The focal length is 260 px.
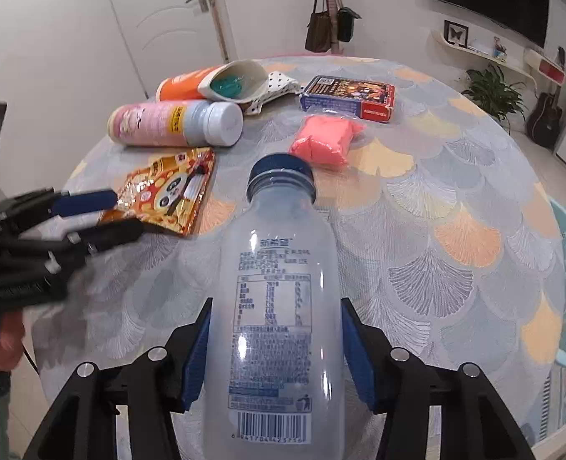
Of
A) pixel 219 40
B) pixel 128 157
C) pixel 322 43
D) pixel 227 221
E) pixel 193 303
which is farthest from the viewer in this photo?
pixel 219 40

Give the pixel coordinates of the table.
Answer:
(447, 239)

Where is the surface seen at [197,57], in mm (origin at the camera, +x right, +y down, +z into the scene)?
(-596, -1222, 1434)

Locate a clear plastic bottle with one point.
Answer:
[276, 306]

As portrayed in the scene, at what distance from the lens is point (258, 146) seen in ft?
0.711

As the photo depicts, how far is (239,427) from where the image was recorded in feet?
0.215

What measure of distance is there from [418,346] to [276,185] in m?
0.113

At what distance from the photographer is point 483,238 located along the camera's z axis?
135 millimetres

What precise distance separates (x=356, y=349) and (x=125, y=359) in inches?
5.45

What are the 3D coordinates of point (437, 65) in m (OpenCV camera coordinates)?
(1.074, -1.165, 1.270)

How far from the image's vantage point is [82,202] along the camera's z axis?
0.159 meters

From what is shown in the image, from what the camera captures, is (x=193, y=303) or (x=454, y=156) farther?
(x=454, y=156)

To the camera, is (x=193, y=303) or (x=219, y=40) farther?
(x=219, y=40)

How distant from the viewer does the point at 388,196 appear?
0.166 m

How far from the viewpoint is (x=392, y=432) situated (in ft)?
0.137

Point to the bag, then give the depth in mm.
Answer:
(172, 189), 194 mm

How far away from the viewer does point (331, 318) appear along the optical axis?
0.091 m

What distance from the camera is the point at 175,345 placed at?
7.7cm

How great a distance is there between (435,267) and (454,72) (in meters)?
1.978

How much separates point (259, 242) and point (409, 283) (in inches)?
3.48
